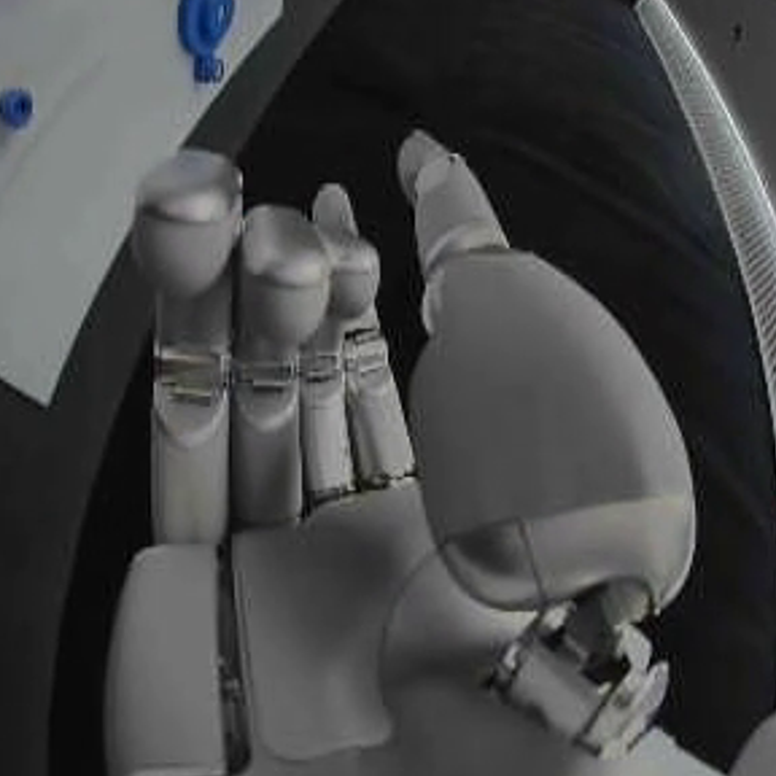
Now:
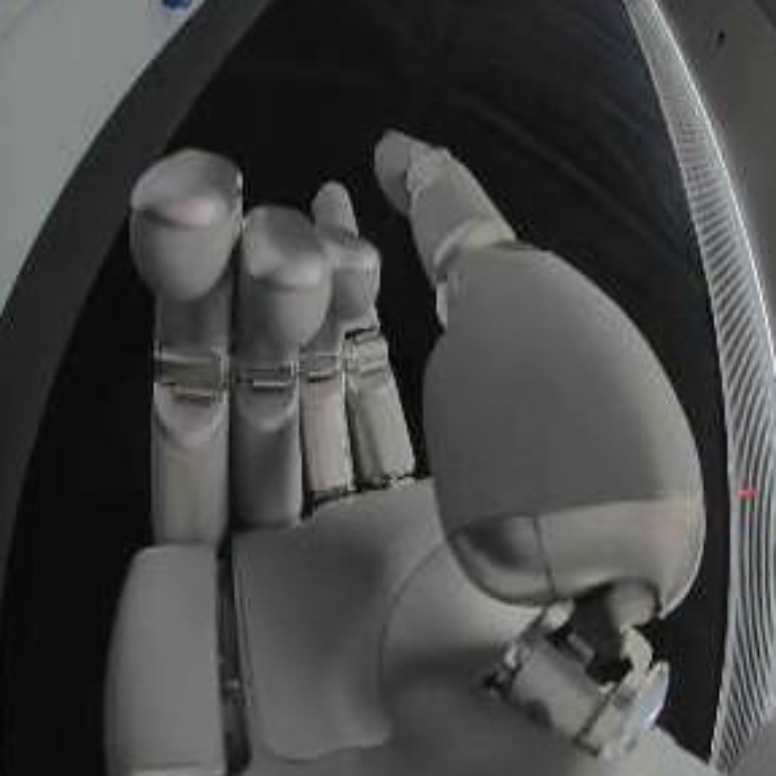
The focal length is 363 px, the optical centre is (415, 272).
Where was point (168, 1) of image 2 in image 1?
[200, 77]
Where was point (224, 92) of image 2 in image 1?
[254, 151]
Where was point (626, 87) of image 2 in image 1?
[646, 96]
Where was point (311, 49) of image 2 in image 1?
[335, 100]
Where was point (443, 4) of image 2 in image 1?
[459, 39]
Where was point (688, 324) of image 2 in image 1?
[720, 324]
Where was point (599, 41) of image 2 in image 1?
[615, 54]
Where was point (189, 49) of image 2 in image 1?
[223, 119]
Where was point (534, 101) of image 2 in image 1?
[557, 124]
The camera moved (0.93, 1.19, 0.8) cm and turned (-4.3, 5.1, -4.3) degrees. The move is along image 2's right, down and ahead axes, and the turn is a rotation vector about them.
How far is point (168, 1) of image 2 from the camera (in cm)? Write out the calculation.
In image 1: (200, 77)
Lens distortion: too large to triangulate
Estimated depth: about 21.8 cm
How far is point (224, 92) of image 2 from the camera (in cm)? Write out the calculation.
In image 1: (254, 151)
Lens distortion: too large to triangulate
Estimated depth: about 71.2 cm
